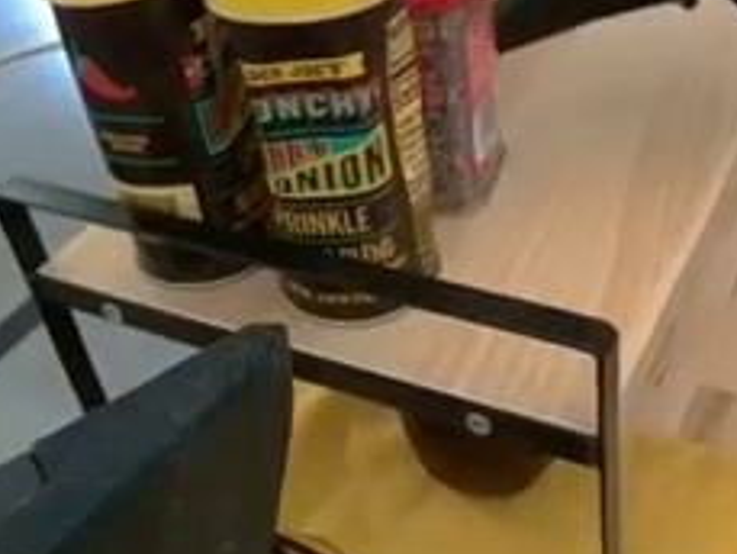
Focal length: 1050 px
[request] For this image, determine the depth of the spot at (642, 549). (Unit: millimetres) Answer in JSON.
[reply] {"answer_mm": 396}
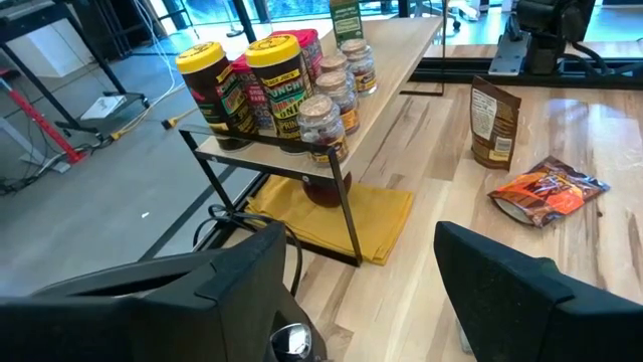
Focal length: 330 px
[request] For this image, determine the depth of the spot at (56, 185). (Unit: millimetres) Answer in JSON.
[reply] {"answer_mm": 2289}
